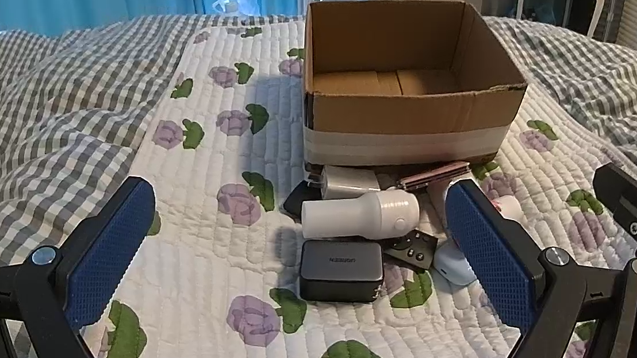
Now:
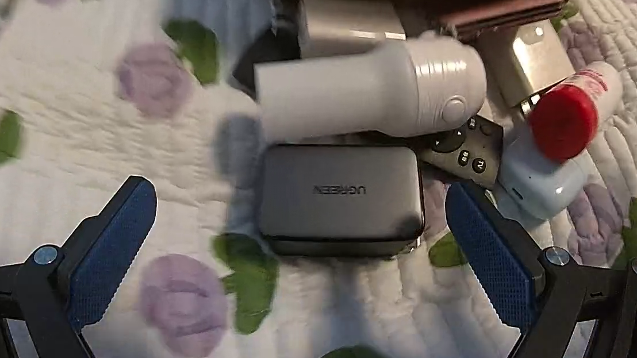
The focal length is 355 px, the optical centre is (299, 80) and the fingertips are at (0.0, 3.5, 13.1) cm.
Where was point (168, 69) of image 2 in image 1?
[247, 199]
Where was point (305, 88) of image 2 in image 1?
[325, 214]
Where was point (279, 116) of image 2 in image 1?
[312, 228]
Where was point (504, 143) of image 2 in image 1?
[437, 246]
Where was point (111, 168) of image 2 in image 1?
[213, 248]
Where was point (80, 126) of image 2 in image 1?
[195, 223]
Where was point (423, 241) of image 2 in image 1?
[386, 294]
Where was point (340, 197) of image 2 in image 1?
[342, 263]
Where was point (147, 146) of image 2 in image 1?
[235, 238]
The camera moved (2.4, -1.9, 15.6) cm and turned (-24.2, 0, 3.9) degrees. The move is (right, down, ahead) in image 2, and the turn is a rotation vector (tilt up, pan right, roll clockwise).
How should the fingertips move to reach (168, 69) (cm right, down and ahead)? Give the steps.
In image 1: (247, 199)
Lens distortion: small
With the camera's turn undone = (247, 199) rotated by (24.2, 0, -3.9) degrees = (252, 48)
Shift in x = 252 - 168 = 84 px
Pixels from centre = 252 - 299 = -47 px
Depth = (focal length * move right - pixels from centre * move ahead) / shift = (355 * 2.4 - (-47) * 15.6) / 84 = (852 - (-733.2)) / 84 = 1585.2 / 84 = 18.9 cm
Right of the camera ≈ -7.3 cm
Down from the camera ≈ -0.6 cm
Offset = (right, down, depth) - fingertips = (-7.3, -0.6, 18.9) - (0.0, 3.5, 13.1) = (-7.3, -4.1, 5.8) cm
Between the fingers? no
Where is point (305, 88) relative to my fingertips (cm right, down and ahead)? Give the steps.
In image 1: (325, 214)
Lens distortion: too large to triangulate
Depth ≈ 13.7 cm
Right of the camera = (x - centre x) * depth / focal length = (305 - 299) * 13.7 / 355 = 0.2 cm
Down from the camera = (y - centre y) * depth / focal length = (88 - 80) * 13.7 / 355 = 0.3 cm
Offset = (right, down, depth) - fingertips = (0.2, 0.3, 13.7) - (0.0, 3.5, 13.1) = (0.2, -3.2, 0.6) cm
Between the fingers? no
